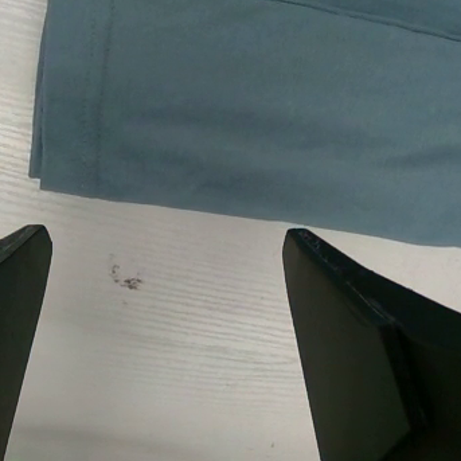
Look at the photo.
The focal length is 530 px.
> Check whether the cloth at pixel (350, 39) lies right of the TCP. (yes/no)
Yes.
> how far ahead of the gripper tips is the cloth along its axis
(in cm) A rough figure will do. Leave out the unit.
10
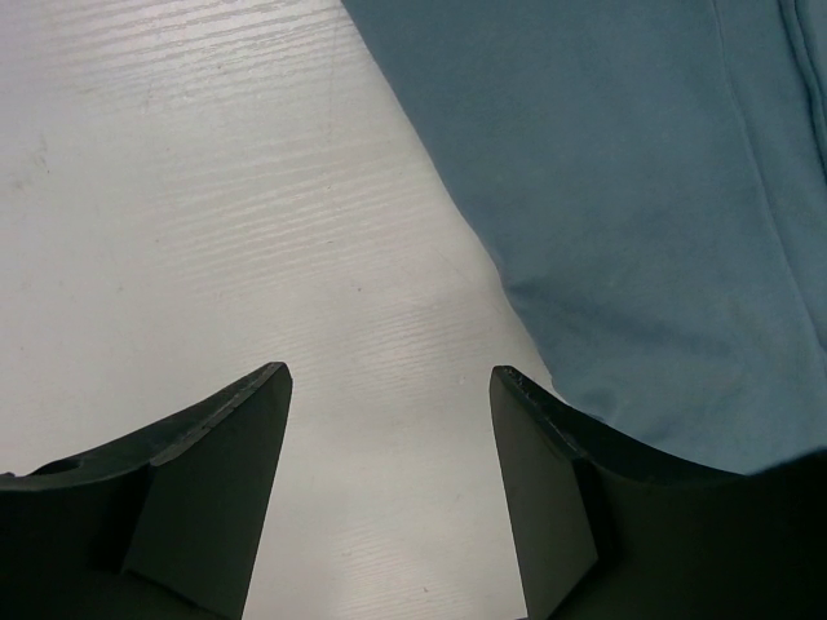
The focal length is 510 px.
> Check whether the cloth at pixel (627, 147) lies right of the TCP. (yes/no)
Yes.
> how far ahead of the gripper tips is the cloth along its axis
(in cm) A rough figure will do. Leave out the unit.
12
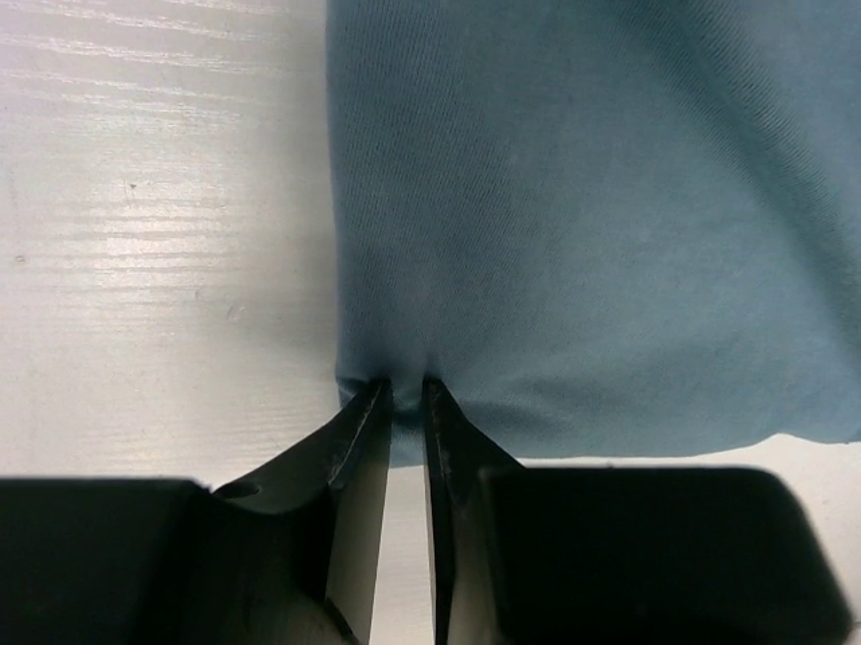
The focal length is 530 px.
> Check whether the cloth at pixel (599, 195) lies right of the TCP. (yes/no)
Yes.
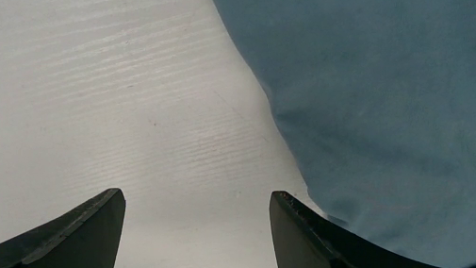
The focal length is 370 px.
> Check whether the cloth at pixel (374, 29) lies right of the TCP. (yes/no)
Yes.
